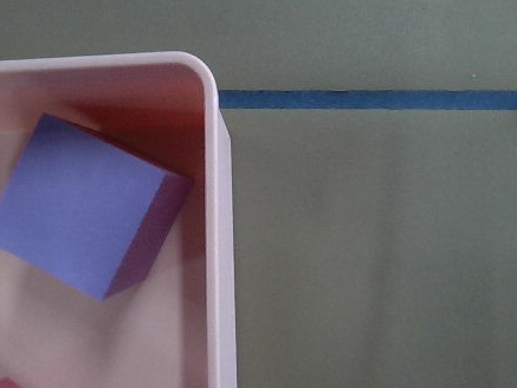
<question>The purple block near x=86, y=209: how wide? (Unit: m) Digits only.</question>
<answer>0.079</answer>
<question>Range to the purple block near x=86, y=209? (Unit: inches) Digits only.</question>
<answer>9.3</answer>
